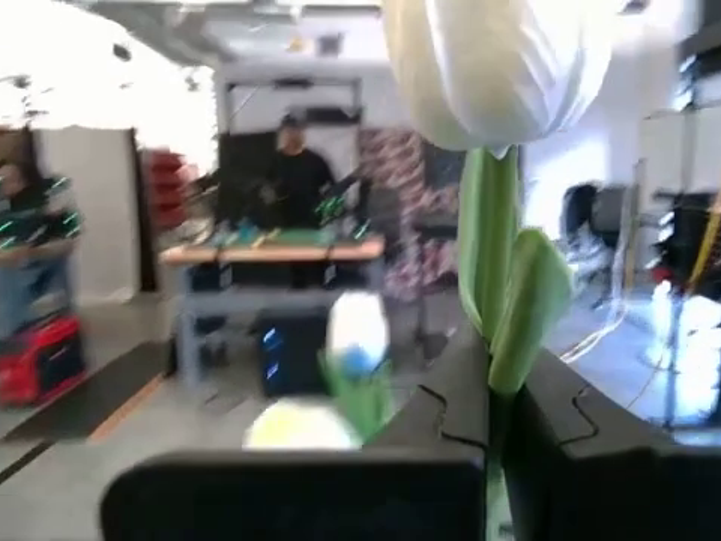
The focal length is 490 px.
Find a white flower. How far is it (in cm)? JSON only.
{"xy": [499, 60], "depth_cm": 7.9}
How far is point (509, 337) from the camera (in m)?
0.084
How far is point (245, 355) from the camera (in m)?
3.390
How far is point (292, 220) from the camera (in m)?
3.273
